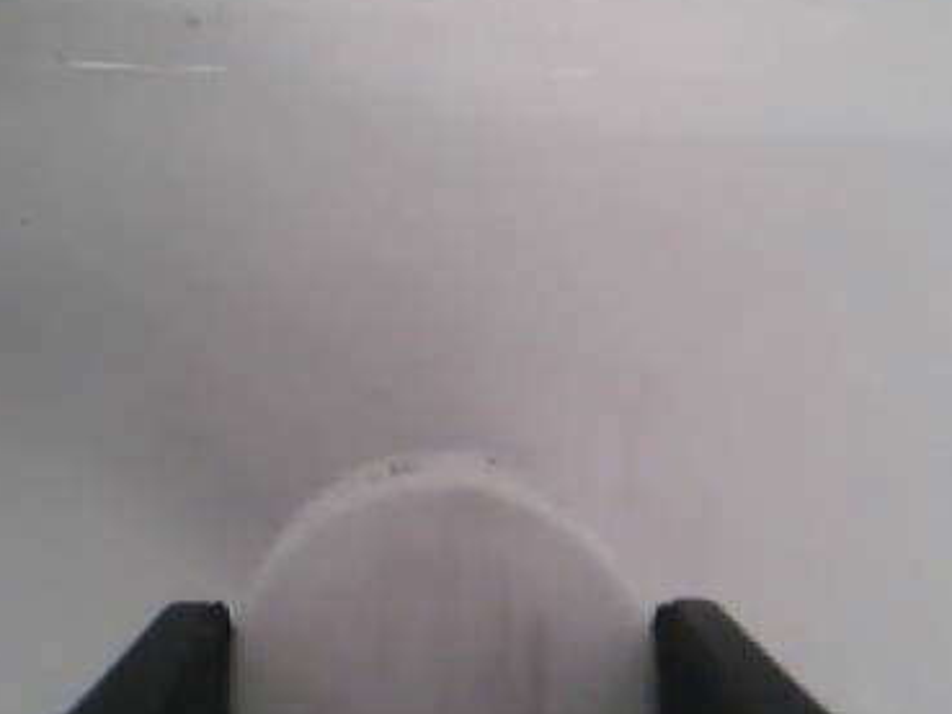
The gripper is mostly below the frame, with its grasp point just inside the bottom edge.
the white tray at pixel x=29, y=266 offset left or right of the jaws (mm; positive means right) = -59
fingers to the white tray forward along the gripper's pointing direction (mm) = 78
